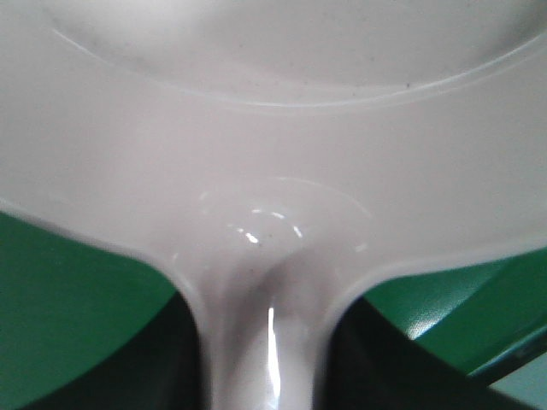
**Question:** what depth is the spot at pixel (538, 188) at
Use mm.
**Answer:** 111 millimetres

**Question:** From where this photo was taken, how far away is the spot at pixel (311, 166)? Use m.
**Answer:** 0.114 metres

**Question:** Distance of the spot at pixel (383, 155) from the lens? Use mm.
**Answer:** 113 millimetres

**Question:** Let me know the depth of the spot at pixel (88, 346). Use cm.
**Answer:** 26.2 centimetres

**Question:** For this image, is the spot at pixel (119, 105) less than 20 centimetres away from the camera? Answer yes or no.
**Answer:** yes

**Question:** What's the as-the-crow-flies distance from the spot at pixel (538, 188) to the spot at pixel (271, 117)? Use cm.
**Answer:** 7.3 centimetres

